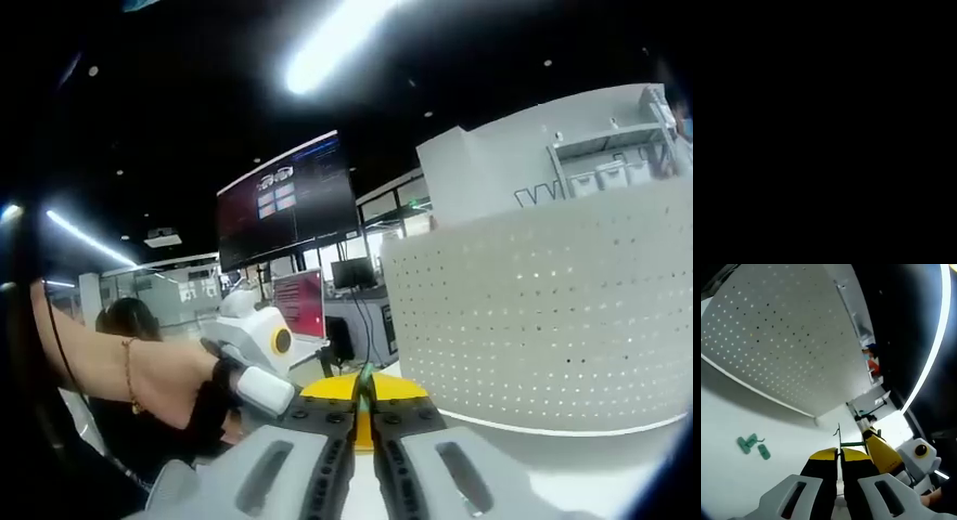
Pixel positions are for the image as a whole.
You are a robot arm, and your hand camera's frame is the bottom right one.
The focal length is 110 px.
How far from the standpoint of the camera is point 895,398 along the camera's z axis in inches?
190.44

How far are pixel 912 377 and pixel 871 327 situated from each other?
199.6 centimetres

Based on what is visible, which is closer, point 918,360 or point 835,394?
point 835,394

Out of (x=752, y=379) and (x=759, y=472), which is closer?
(x=759, y=472)

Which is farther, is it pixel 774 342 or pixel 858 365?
pixel 858 365

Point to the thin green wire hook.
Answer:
(840,440)

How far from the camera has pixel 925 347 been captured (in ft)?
5.469

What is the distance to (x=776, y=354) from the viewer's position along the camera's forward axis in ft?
0.880

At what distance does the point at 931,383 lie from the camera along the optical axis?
79.98 inches

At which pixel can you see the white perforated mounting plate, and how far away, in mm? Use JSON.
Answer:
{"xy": [780, 338], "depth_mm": 235}

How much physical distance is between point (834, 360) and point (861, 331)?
2910mm

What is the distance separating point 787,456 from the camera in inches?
12.19

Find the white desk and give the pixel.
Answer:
(708, 440)

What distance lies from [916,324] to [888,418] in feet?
13.874

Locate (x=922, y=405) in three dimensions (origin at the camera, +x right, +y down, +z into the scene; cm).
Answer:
(313.3, 44.8, 286.5)

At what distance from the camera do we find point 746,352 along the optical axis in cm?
22.2

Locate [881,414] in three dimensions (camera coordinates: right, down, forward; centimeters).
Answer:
(246.7, 104.4, 487.5)

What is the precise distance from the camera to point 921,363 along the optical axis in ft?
6.850

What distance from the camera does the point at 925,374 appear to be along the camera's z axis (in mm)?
1762

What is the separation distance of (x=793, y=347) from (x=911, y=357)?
3.150 m
